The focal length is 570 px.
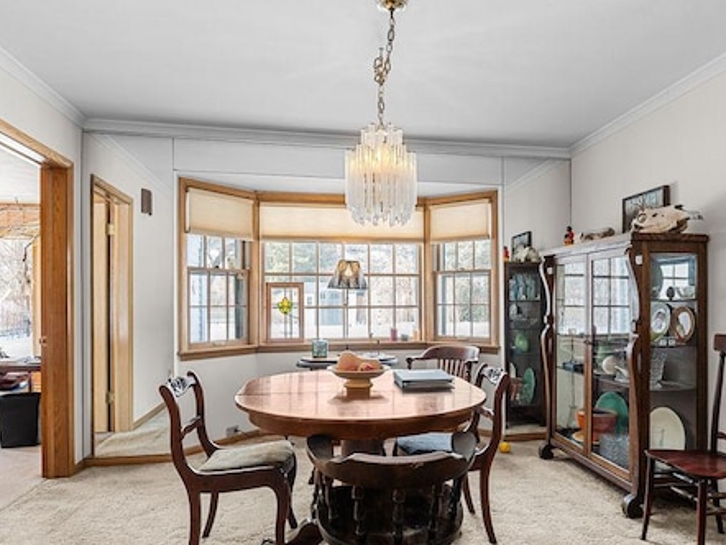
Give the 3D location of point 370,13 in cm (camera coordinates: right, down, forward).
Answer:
(4, -119, 276)

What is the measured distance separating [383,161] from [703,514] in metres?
2.23

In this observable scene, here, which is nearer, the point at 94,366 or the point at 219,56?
the point at 219,56

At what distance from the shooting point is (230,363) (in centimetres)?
505

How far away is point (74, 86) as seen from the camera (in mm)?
3836

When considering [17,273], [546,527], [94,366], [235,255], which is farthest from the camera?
[17,273]

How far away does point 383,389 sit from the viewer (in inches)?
110

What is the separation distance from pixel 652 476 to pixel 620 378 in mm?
783

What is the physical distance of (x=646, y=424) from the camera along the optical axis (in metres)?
3.05

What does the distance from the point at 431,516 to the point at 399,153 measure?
183 cm

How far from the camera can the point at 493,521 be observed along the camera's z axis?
298 centimetres

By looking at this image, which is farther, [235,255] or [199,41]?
[235,255]

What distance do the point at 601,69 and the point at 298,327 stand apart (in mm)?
3588

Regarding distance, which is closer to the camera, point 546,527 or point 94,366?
point 546,527

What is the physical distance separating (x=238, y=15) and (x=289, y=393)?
178cm

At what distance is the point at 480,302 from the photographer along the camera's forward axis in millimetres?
5381

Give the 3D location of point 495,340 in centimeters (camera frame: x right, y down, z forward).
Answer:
(121, 63, 512)

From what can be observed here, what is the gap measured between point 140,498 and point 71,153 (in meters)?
2.39

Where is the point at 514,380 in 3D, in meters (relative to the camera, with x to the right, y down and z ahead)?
(1.32, 0.94, 4.83)

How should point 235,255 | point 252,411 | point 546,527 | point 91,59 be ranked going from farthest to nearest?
point 235,255, point 91,59, point 546,527, point 252,411

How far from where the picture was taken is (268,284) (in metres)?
5.66

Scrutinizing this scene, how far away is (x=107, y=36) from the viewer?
313cm

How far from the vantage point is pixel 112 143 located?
14.8ft
